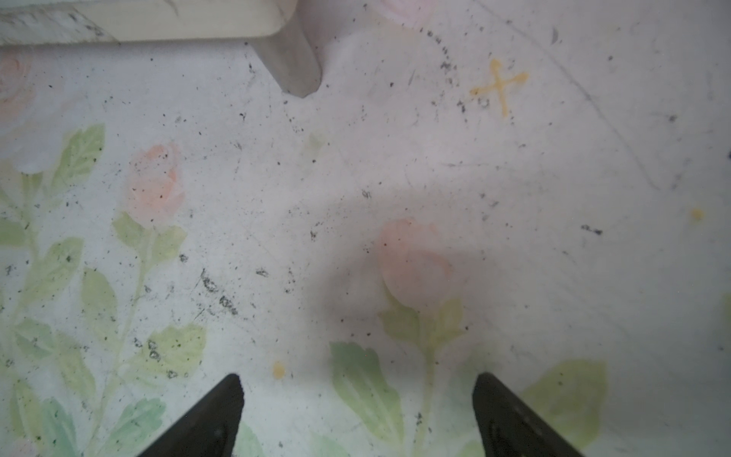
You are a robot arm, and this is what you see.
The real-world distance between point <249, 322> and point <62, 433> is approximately 14.7 centimetres.
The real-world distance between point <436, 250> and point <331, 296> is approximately 5.7 centimetres.
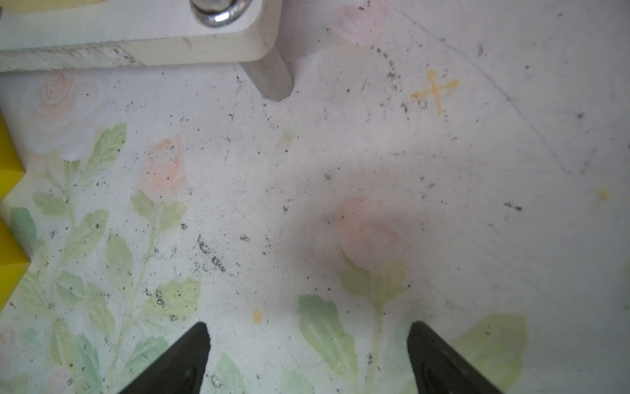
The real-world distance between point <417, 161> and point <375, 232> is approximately 4.7 centimetres.
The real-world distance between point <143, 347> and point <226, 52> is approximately 19.7 centimetres.
